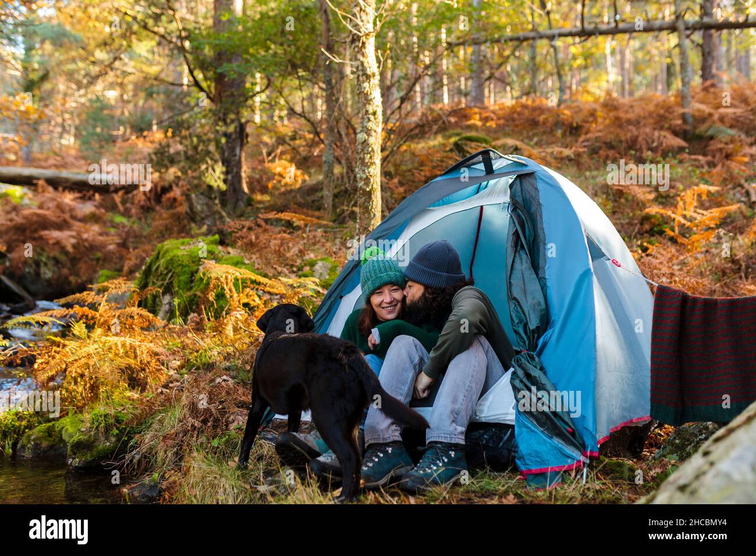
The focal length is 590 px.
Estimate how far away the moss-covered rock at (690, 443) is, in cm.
347.3
